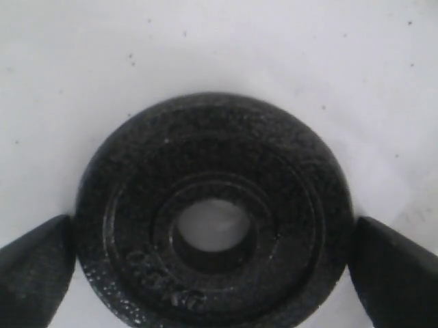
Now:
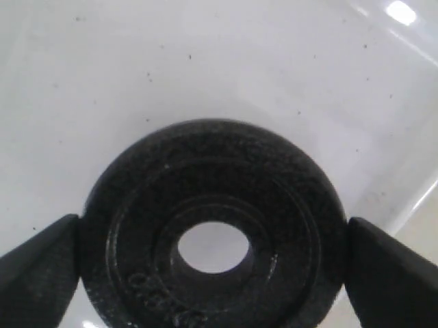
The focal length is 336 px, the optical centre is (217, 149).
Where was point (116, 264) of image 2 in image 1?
moved
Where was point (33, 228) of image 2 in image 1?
out of view
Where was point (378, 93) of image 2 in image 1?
[429, 75]
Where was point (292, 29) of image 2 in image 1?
out of view
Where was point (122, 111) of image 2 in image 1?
[88, 98]
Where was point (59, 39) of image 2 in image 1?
[1, 0]
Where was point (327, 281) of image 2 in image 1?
moved
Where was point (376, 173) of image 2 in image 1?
[423, 181]
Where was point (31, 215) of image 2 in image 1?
out of view
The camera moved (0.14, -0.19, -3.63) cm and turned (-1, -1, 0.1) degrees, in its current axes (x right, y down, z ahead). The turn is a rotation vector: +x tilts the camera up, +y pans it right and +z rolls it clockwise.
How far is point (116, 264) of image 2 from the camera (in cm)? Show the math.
Match in image 1: it moved, so can't triangulate
Depth by eye: about 9.7 cm
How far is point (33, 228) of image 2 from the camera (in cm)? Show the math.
Match in image 1: out of view, so can't triangulate
Depth by eye: about 16.2 cm
